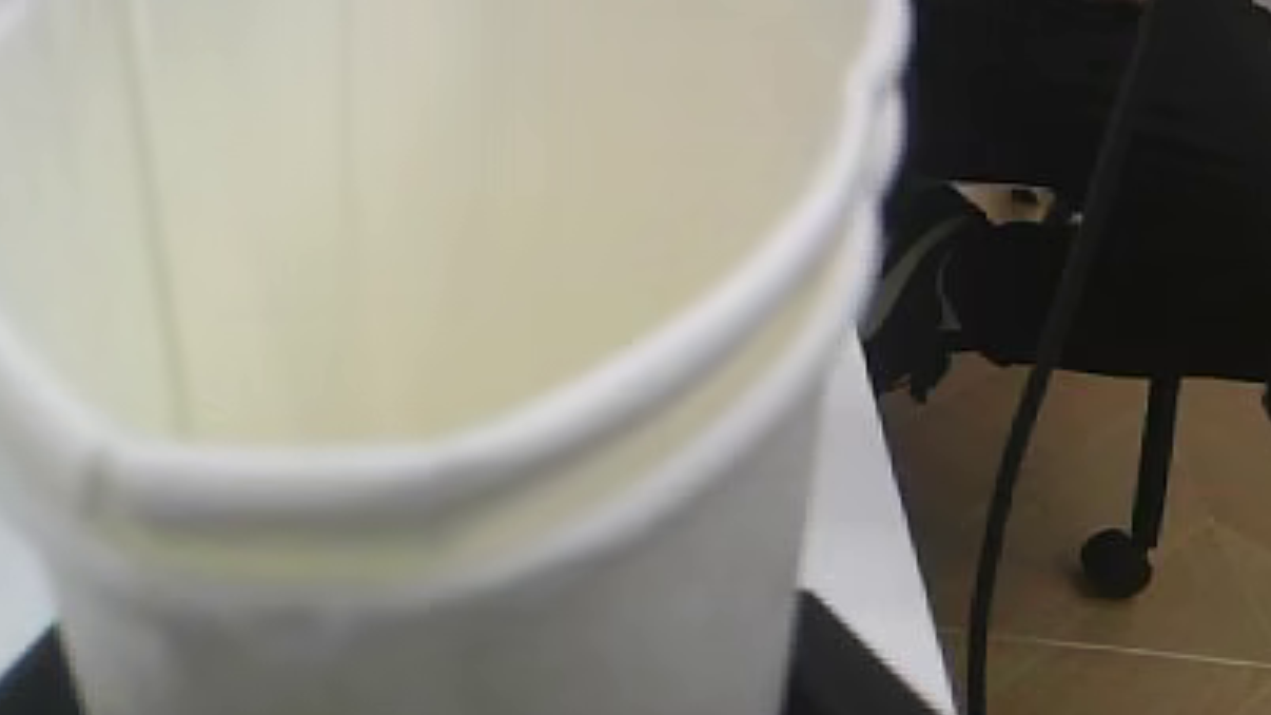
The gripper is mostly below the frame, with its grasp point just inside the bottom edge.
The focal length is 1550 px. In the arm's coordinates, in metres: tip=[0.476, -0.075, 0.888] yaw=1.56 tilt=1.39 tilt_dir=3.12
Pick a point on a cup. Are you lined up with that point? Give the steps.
Cup: at (463, 665)
Going straight down, the gripper lands: below the picture
Error right in the picture ≈ -0.003 m
Error up in the picture ≈ -0.032 m (as if seen from straight overhead; perspective puts the point's pixel above the landing spot)
Picture right, in the arm's axes = (cos(yaw), sin(yaw)) = (cos(1.56), sin(1.56)) = (0.011, 1.000)
Picture up, in the arm's axes = (-sin(yaw), cos(yaw)) = (-1.000, 0.011)
Move = error right · picture right + error up · picture up = -0.003 · (0.011, 1.000) + (-0.032) · (-1.000, 0.011) = (0.032, -0.003) m
New position = tip + move = (0.476, -0.075) + (0.032, -0.003) = (0.508, -0.078) m
Length of the move = √(0.032² + (-0.003)²) = 0.032 m
Lined up (within 0.02 m)? 0.032 ≥ 0.02, so no
